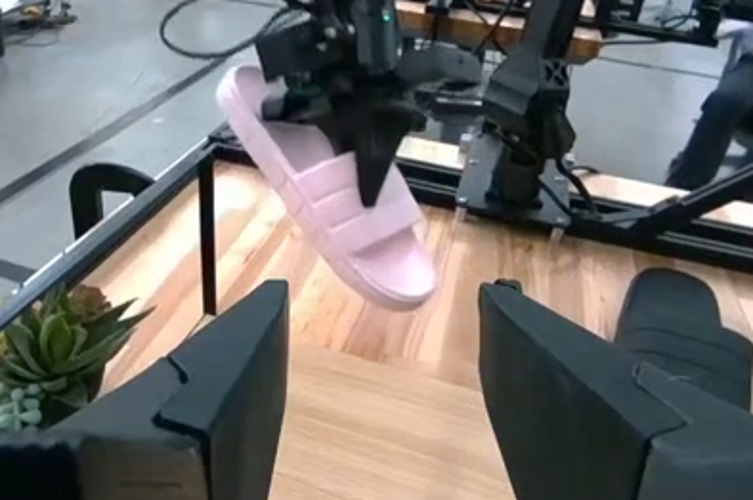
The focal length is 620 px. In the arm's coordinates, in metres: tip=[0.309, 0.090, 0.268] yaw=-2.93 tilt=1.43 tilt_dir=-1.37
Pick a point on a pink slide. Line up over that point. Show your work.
Pink slide: at (364, 239)
Going straight down, the gripper lands: below the image
Gap right in the image ≈ 0.019 m
Gap up in the image ≈ 0.305 m
Image right, in the arm's axes = (cos(yaw), sin(yaw)) = (cos(-2.93), sin(-2.93)) = (-0.978, -0.210)
Image up, in the arm's axes = (-sin(yaw), cos(yaw)) = (0.210, -0.978)
Move = gap right · image right + gap up · image up = 0.019 · (-0.978, -0.210) + 0.305 · (0.210, -0.978) = (0.045, -0.302) m
Goal = tip + move = (0.309, 0.090) + (0.045, -0.302) = (0.354, -0.212) m
Distance to move = √(0.045² + (-0.302)²) = 0.305 m
Lined up already (within 0.02 m)? 0.305 ≥ 0.02, so no
